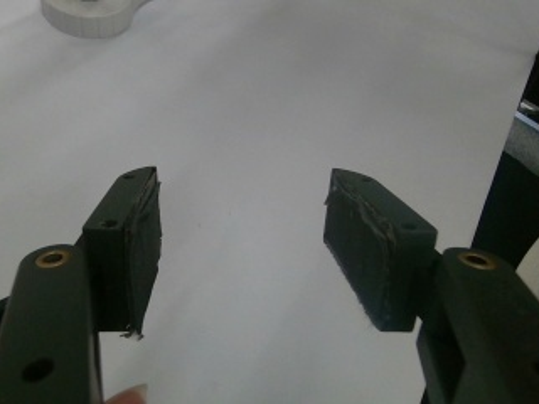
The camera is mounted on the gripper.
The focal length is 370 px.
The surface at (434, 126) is 0 millimetres above the table.
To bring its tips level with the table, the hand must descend 84 millimetres.
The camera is 174 millimetres above the table.
